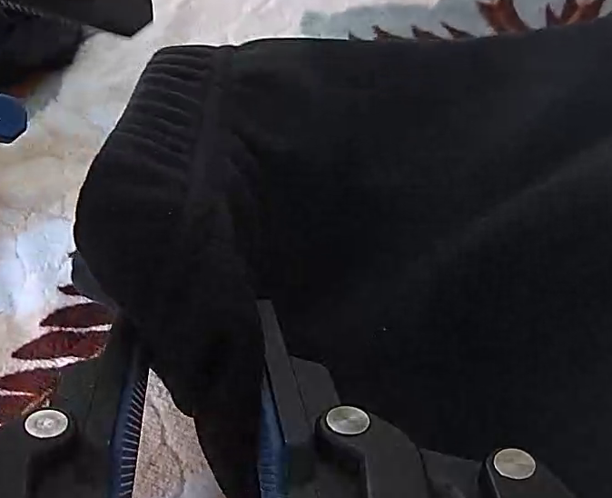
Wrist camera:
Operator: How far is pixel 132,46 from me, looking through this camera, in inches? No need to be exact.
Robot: 10 inches.
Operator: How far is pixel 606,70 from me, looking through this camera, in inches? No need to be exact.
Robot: 6 inches.
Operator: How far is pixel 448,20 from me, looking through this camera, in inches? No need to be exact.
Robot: 8 inches.
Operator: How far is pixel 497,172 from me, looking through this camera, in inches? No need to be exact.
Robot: 6 inches.
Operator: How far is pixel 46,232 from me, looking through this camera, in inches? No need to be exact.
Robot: 8 inches.
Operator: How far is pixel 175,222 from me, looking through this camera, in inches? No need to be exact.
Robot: 4 inches.
